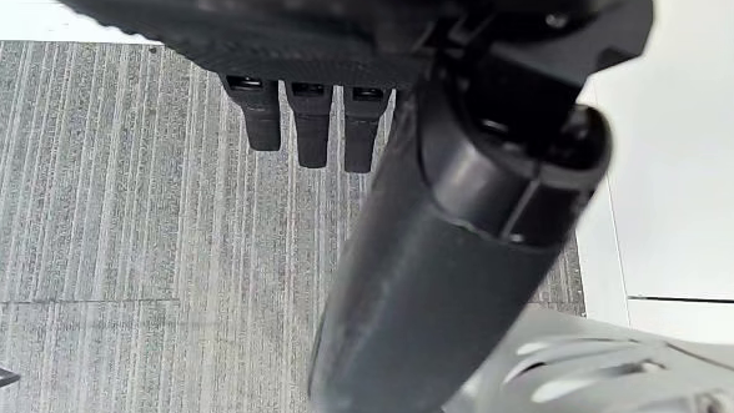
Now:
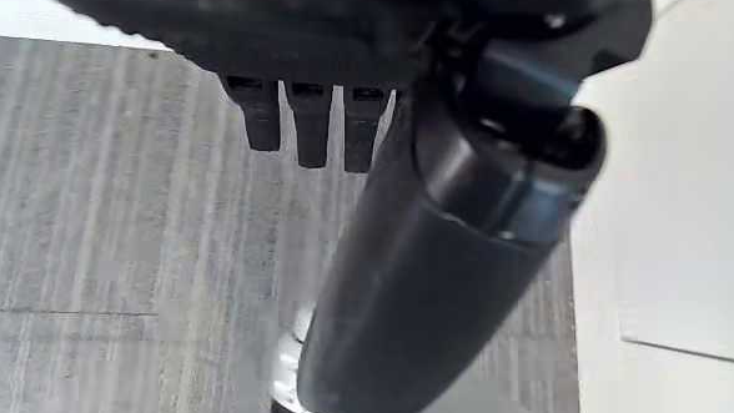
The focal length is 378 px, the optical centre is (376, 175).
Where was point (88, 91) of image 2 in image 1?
[94, 88]
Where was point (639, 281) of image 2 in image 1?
[644, 239]
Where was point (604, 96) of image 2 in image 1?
hidden
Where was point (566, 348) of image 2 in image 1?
[575, 311]
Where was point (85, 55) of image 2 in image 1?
[88, 54]
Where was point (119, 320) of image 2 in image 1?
[140, 306]
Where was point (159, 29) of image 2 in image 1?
on the gripper
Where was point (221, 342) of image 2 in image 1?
[240, 322]
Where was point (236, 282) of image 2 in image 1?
[251, 264]
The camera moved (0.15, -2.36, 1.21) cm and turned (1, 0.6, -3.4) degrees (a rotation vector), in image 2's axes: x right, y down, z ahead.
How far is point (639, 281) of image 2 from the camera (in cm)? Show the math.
In image 1: (644, 239)
Lens distortion: small
Without the rotation = (644, 239) rotated by (-1, -0.6, 3.4) degrees = (635, 261)
Parallax in y = 261 - 281 = -20 px
Pixels from centre = 261 - 175 = 86 px
Depth = (focal length * move down - pixels from centre * move ahead) / parallax = (378 * (-2.36) - 86 * 1.21) / (-20) = (-892.08 - 104.06) / (-20) = -996.14 / (-20) = 49.8 cm
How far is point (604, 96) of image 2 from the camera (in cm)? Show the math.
In image 1: hidden, so can't triangulate
Depth ≈ 57.6 cm
